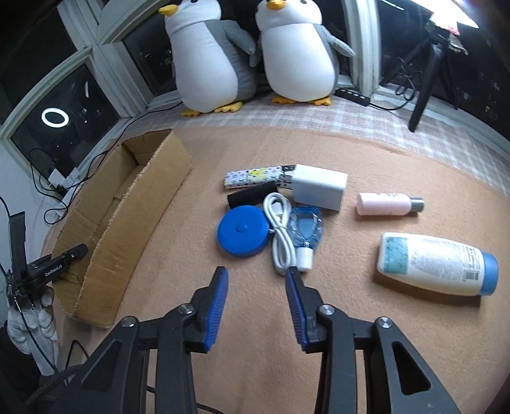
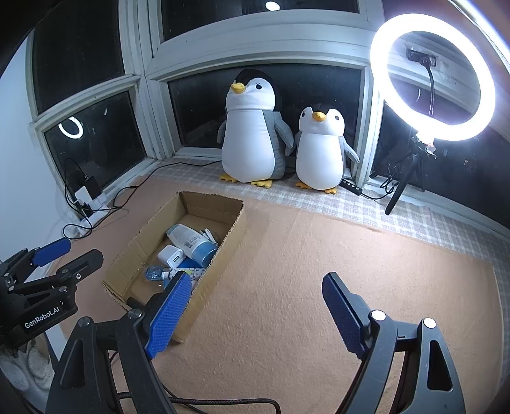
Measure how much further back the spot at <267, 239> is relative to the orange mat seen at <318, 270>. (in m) approx. 0.059 m
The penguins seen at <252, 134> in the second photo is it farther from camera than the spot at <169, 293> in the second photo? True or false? true
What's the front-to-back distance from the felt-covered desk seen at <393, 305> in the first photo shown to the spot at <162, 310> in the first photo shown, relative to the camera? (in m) approx. 0.049 m
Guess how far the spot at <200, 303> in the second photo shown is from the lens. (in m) approx. 0.267 m
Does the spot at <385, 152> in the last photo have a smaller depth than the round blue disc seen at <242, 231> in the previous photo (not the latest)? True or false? false
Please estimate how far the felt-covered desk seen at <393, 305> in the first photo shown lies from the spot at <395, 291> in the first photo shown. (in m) approx. 0.012 m
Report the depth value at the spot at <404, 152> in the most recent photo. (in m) approx. 0.358 m
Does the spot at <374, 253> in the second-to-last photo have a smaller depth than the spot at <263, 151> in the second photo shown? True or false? true
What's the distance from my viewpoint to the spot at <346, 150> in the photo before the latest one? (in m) approx. 0.213 m
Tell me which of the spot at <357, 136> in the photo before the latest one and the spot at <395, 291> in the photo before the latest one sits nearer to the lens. the spot at <395, 291> in the photo before the latest one
